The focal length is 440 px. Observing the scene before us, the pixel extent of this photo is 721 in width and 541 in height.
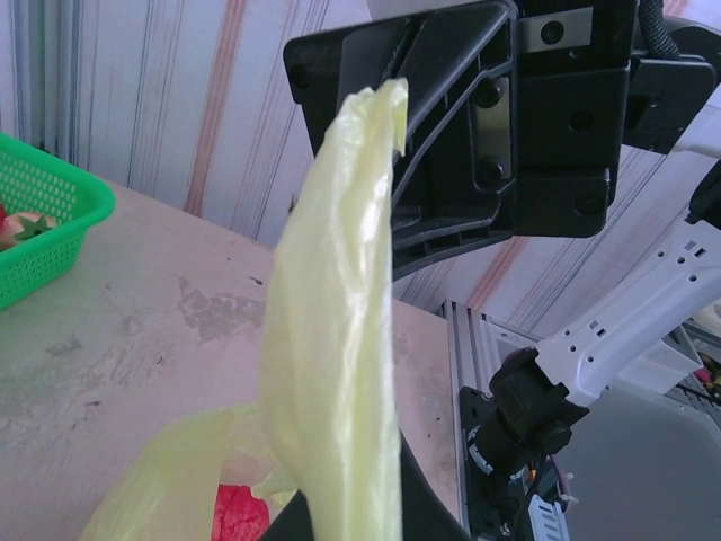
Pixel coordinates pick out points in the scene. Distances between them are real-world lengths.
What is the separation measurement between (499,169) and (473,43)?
0.118 ft

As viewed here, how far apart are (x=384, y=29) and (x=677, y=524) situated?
71.1 centimetres

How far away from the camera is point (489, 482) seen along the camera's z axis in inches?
18.98

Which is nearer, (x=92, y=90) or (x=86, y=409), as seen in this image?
(x=86, y=409)

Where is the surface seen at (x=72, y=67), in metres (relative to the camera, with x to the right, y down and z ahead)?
(-0.436, -0.309, 0.669)

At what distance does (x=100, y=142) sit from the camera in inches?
28.63

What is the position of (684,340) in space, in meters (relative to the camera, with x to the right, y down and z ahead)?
(0.605, 0.135, 0.800)

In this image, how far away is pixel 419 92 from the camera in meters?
0.095

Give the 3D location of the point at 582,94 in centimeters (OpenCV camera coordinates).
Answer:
(6.2, -4.7, 11.8)

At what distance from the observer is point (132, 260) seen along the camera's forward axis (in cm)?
56.9

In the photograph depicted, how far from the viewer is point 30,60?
641 mm

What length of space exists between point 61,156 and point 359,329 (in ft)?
2.786

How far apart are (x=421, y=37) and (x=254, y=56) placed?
1.990 ft

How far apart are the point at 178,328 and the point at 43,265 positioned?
150 mm

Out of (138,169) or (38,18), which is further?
(138,169)

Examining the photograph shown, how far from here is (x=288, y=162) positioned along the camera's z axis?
27.78 inches

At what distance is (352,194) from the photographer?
7.9cm

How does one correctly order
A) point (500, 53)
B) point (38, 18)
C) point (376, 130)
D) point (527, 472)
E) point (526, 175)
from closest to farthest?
point (376, 130)
point (500, 53)
point (526, 175)
point (527, 472)
point (38, 18)

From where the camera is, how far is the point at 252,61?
2.094 feet

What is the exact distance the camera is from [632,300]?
0.398m

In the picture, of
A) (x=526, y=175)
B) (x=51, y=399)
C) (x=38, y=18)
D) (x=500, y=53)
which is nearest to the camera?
(x=500, y=53)

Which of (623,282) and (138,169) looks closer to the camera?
(623,282)
